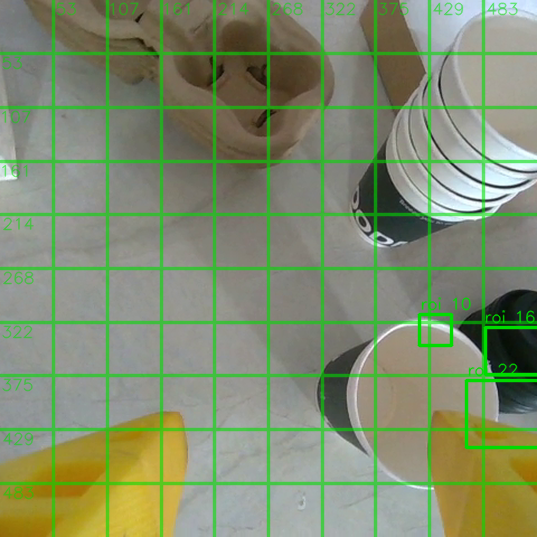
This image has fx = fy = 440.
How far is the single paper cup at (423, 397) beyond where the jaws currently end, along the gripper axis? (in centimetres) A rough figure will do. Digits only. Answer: 17
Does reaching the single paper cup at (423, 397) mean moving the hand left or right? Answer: right
